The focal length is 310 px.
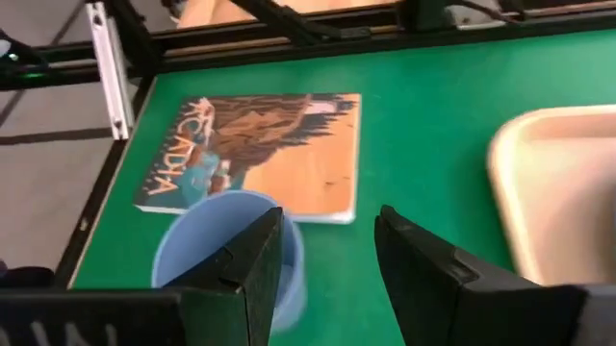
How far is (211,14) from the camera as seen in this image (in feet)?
1.47

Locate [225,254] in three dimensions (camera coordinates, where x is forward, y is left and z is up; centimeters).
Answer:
(7.1, 1.8, -1.9)

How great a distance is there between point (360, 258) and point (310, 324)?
0.208 feet

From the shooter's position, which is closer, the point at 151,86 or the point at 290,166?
the point at 290,166

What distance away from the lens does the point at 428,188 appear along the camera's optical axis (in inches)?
10.73

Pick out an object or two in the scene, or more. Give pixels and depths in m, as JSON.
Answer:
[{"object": "cup", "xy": [200, 233], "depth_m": 0.178}]

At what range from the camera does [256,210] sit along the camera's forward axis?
177mm

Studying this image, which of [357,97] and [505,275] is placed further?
[357,97]

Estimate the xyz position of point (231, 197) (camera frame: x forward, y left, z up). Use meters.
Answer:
(0.177, 0.043, -0.015)

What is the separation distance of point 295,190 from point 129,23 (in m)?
0.31

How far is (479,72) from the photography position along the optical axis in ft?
1.08

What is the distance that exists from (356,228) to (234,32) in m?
0.30

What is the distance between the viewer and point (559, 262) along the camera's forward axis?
0.735 ft

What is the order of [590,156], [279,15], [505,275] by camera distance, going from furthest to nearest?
[279,15] → [590,156] → [505,275]

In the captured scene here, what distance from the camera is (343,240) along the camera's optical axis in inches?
10.30

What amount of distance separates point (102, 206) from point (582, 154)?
0.45m

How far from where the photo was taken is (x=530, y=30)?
1.120ft

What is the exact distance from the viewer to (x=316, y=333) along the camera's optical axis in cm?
23.0
